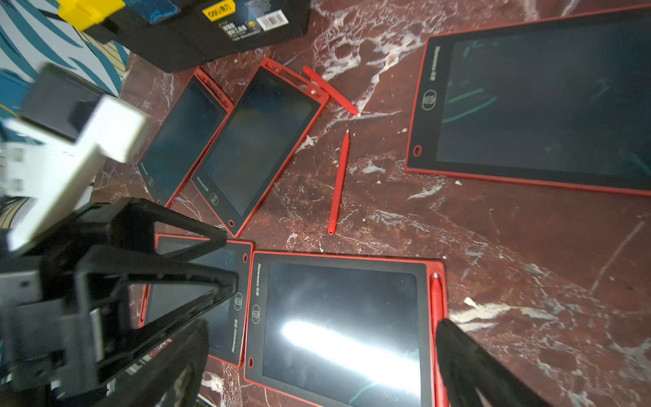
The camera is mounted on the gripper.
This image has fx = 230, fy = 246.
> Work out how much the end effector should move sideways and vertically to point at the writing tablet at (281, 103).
5.7 centimeters left and 5.7 centimeters up
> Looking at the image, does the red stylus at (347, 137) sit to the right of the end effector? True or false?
True
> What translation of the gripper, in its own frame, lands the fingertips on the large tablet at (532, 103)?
18.6 centimeters right, 6.9 centimeters up and 15.5 centimeters forward
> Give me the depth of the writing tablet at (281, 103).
32.6 centimeters
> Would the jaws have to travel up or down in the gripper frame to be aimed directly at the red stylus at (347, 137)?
Up
